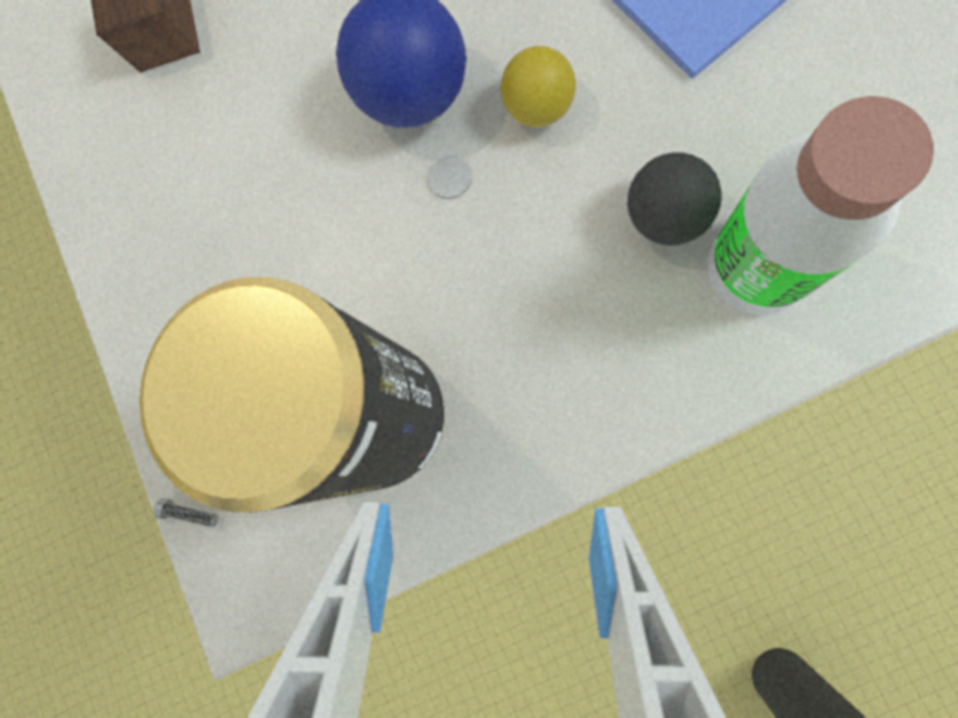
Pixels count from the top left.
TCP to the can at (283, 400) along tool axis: 4.3 cm
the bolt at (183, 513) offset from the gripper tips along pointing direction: 11.1 cm
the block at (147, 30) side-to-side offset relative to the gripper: Left 16.7 cm
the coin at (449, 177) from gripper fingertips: 20.6 cm
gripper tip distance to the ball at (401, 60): 20.2 cm
